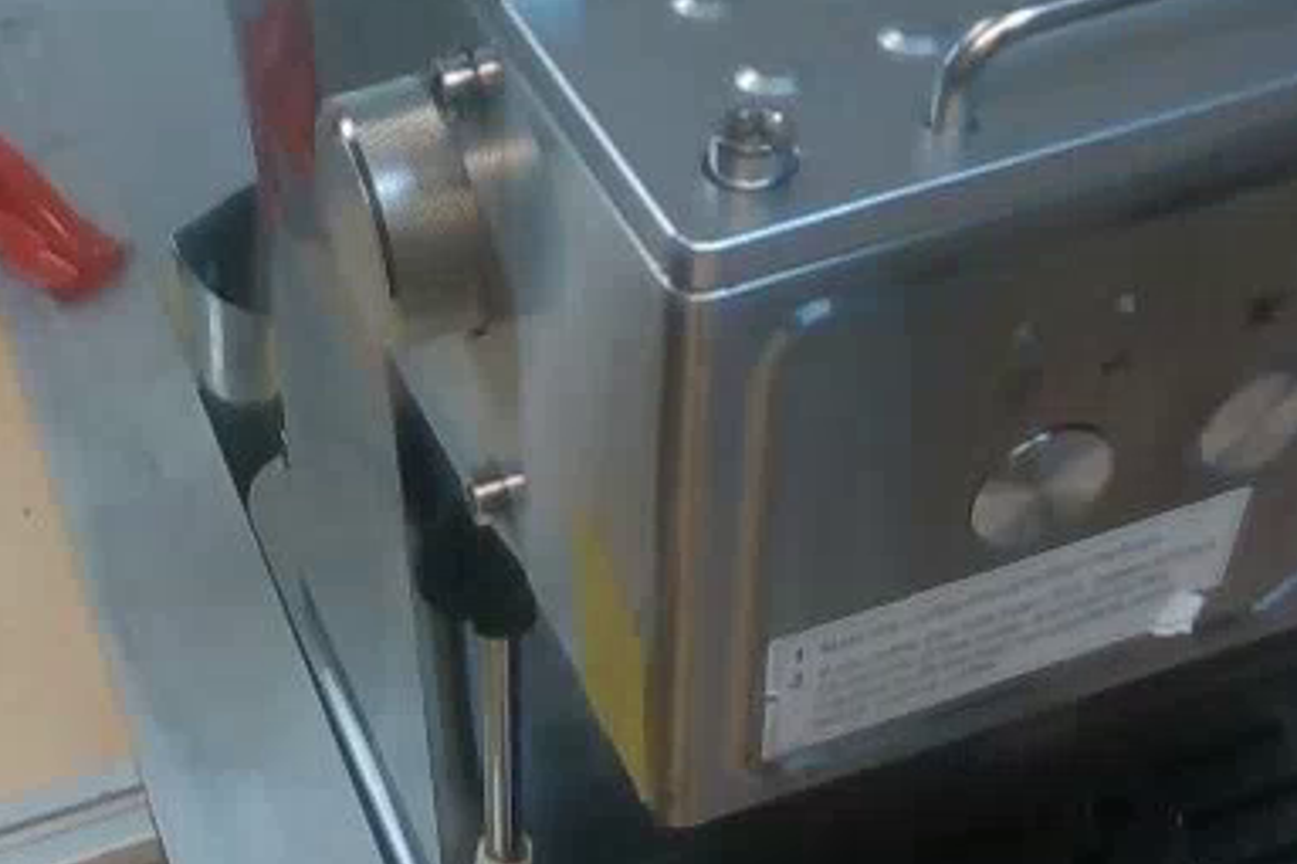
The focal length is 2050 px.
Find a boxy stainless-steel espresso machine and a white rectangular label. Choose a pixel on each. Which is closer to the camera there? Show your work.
Boxy stainless-steel espresso machine: at (912, 293), depth: about 22.3 cm
White rectangular label: at (997, 628), depth: about 27.4 cm
Compare the depths: 22.3 < 27.4
Closer to the camera: boxy stainless-steel espresso machine
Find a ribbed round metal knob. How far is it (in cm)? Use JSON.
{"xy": [421, 204], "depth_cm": 28.3}
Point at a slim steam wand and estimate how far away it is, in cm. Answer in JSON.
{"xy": [489, 713], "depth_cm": 42.0}
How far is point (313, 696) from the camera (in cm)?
53.6
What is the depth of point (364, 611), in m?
0.48
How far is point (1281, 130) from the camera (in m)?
0.22
